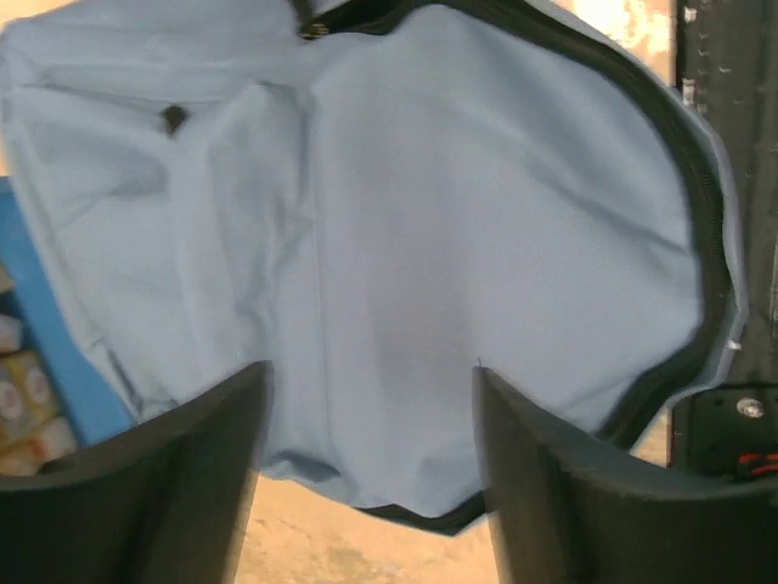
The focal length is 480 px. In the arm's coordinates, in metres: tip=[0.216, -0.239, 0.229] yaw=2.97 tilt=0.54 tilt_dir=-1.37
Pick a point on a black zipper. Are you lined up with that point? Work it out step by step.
Black zipper: at (362, 23)
Where the gripper would land: (414, 290)
Error right in the picture ≈ -0.027 m
Error up in the picture ≈ 0.115 m
Picture right, in the arm's axes = (cos(yaw), sin(yaw)) = (cos(2.97), sin(2.97)) = (-0.985, 0.171)
Picture up, in the arm's axes = (-sin(yaw), cos(yaw)) = (-0.171, -0.985)
Move = error right × picture right + error up × picture up = -0.027 × (-0.985, 0.171) + 0.115 × (-0.171, -0.985) = (0.007, -0.118) m
Goal = tip + move = (0.216, -0.239) + (0.007, -0.118) = (0.223, -0.357) m
Distance to move = √(0.007² + (-0.118)²) = 0.118 m
Lined up (within 0.02 m)? 0.118 ≥ 0.02, so no
